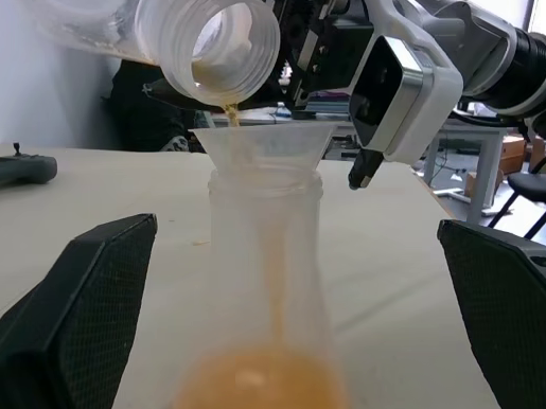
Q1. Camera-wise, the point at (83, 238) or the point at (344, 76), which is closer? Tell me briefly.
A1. The point at (83, 238) is in front.

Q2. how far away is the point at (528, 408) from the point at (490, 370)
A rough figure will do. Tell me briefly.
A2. Straight line: 11 millimetres.

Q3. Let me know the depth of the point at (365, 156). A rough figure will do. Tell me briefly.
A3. 201 millimetres.

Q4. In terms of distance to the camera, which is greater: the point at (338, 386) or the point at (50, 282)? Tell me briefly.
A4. Looks like the point at (338, 386).

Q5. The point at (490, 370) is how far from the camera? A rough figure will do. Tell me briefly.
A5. I'd say 81 millimetres.

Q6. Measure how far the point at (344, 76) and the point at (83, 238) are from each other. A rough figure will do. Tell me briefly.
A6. I'd say 161 millimetres.

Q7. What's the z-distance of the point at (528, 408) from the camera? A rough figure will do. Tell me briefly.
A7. Looks like 70 millimetres.

